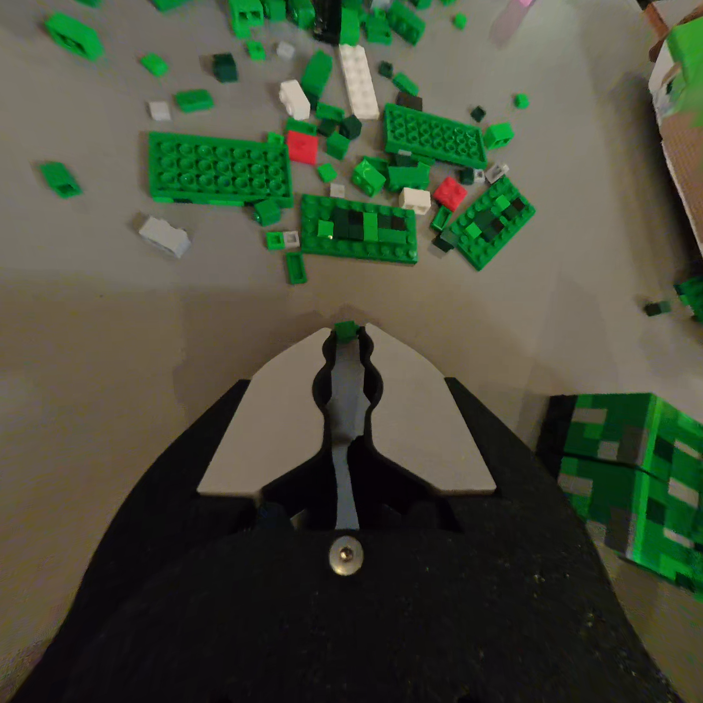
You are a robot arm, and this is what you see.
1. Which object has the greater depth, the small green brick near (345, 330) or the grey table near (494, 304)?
the grey table
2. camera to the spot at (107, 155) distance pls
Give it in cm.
14 cm
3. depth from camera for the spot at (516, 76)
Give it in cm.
22 cm
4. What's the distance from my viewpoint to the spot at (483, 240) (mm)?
176 mm
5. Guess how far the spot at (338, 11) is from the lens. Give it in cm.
18 cm
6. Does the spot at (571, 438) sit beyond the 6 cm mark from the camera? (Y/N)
Y
